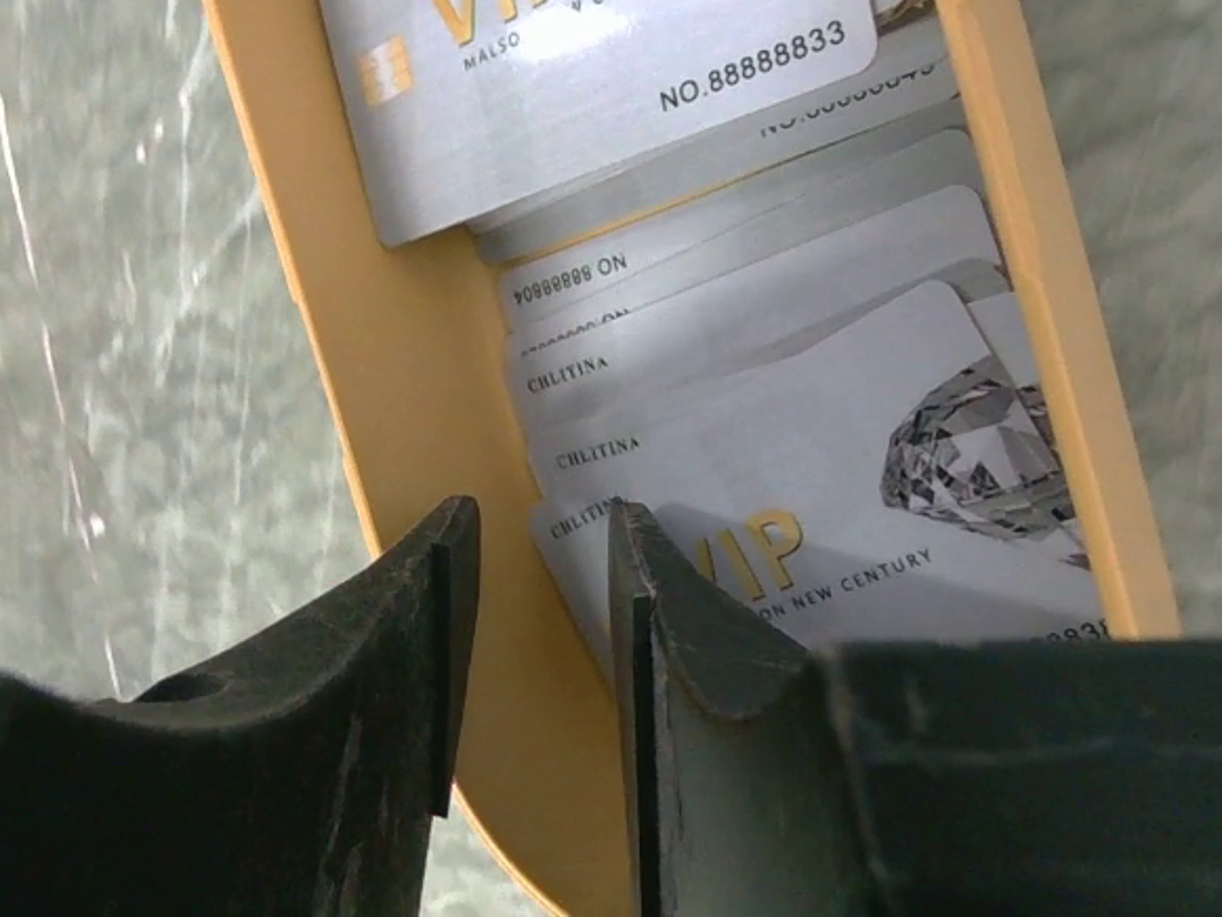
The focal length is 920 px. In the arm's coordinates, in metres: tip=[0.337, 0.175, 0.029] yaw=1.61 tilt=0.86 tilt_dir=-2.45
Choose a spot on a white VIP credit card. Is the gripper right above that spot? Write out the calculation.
White VIP credit card: pixel (552, 34)
Spot straight below the gripper: (580, 504)
Offset right in the picture ≈ 0.002 m
Offset up in the picture ≈ 0.075 m
Picture right, in the arm's axes = (cos(yaw), sin(yaw)) = (cos(1.61), sin(1.61)) = (-0.039, 0.999)
Picture up, in the arm's axes = (-sin(yaw), cos(yaw)) = (-0.999, -0.039)
Move = offset right · picture right + offset up · picture up = 0.002 · (-0.039, 0.999) + 0.075 · (-0.999, -0.039) = (-0.075, -0.001) m
New position = tip + move = (0.337, 0.175) + (-0.075, -0.001) = (0.262, 0.174) m
Distance to move = √((-0.075)² + (-0.001)²) = 0.075 m
Lined up (within 0.02 m)? 0.075 ≥ 0.02, so no
